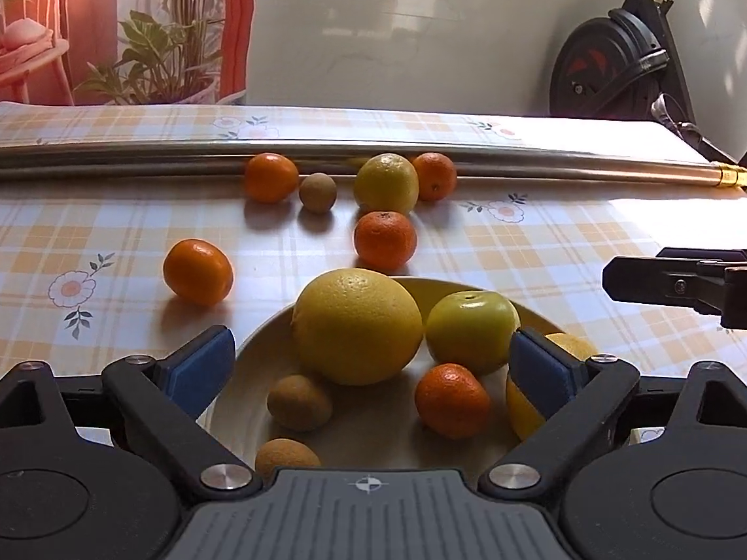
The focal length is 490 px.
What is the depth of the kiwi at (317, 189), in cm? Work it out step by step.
True span ≈ 2.9 cm
Edges: (317, 173), (317, 215)
Span in pixels = 215 - 173 = 42 px
Depth = focal length * true span / span in pixels = 490 * 2.9 / 42 = 33.8 cm
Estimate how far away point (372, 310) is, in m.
0.21
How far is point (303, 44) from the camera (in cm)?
137.0
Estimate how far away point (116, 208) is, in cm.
31.9
